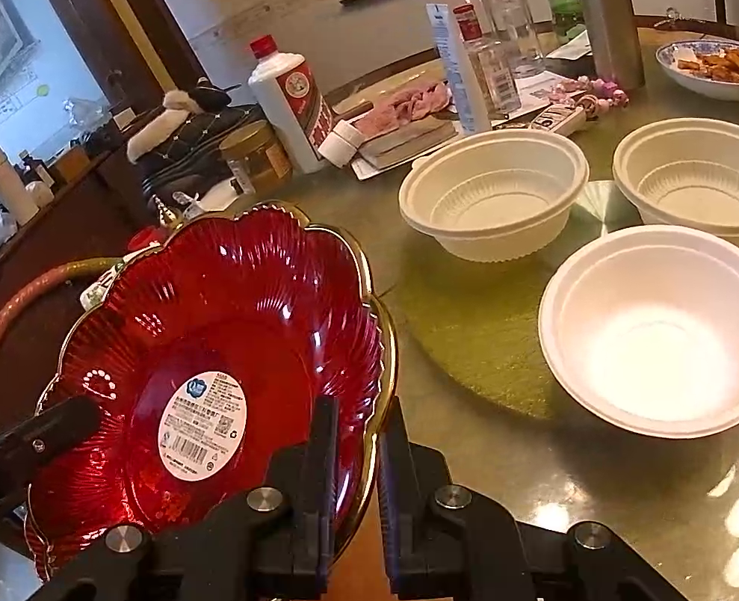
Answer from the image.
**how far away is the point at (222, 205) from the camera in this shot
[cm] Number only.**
66.9

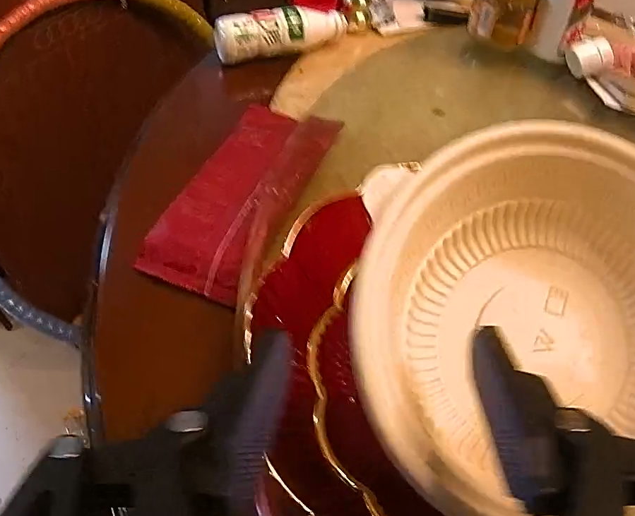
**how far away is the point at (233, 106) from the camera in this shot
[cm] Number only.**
38.3

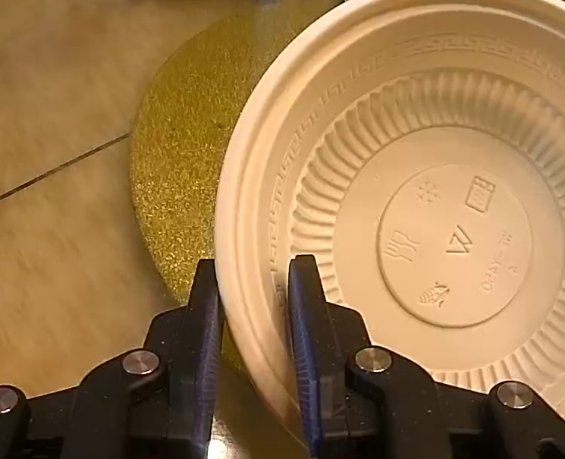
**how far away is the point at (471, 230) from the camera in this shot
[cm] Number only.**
15.2

